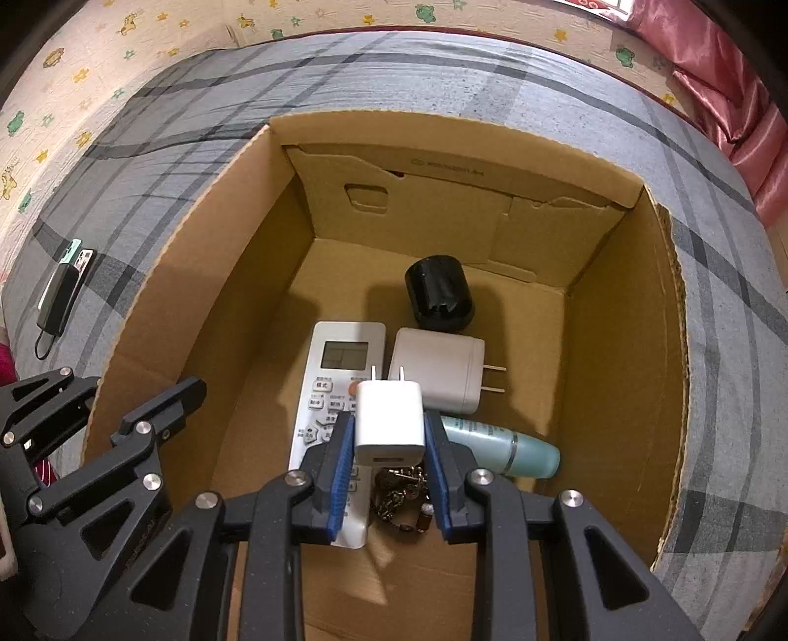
Give your best guess for how wide the small white plug adapter at <389, 412> is. Give it in mm. Tell me briefly.
Maybe 26 mm.

How long is it, the small white plug adapter at <389, 412>, in mm? Tell me briefly.
37 mm, roughly.

Taking depth into account, what's the distance between the small white plug adapter at <389, 412> and the box at <313, 226>, in mm? Tell me briefly.
Around 174 mm, point to point.

Tell me the distance between the camera and the box at <313, 226>. Give it in mm. Tell me briefly.
Roughly 225 mm.

